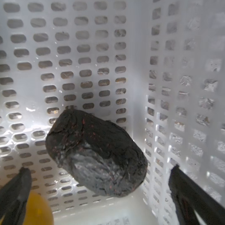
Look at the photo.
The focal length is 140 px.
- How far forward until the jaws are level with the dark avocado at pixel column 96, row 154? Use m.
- The dark avocado at pixel column 96, row 154: 0.010 m.
